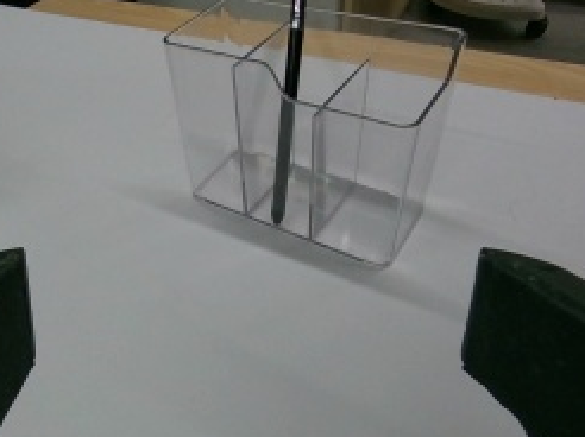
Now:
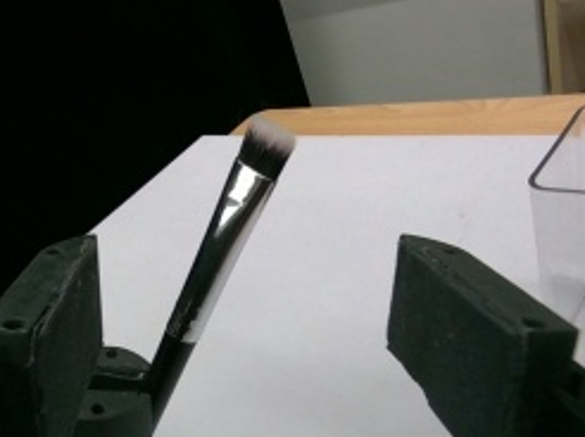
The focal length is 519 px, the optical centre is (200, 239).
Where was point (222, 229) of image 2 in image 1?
moved
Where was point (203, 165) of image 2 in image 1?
out of view
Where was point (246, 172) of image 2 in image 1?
moved
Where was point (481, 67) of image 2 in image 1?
hidden
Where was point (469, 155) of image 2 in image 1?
hidden
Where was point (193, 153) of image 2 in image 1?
out of view
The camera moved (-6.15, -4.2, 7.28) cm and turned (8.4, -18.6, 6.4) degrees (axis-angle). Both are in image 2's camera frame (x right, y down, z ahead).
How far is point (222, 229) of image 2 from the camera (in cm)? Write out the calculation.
Same point in image 1: it moved, so can't triangulate
Estimated depth ≈ 10.0 cm
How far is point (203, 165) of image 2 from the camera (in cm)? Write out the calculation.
Same point in image 1: out of view, so can't triangulate
Estimated depth ≈ 57.6 cm
